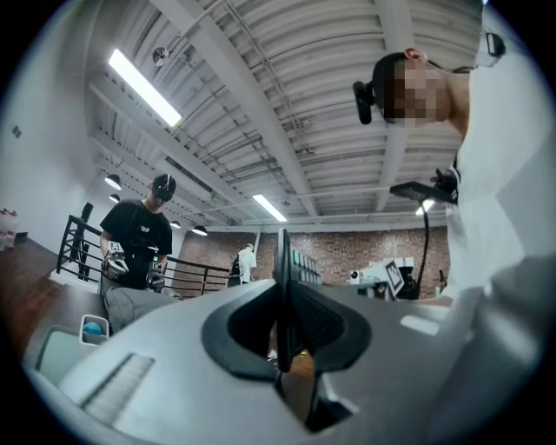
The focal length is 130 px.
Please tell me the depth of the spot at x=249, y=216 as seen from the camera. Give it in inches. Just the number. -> 176.7
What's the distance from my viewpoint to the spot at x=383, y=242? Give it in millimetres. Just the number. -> 2778
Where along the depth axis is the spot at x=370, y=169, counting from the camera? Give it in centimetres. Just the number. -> 205.0
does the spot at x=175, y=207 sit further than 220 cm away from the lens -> yes
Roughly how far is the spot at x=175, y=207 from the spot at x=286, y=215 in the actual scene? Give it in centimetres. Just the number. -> 459.7
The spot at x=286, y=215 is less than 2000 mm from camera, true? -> no
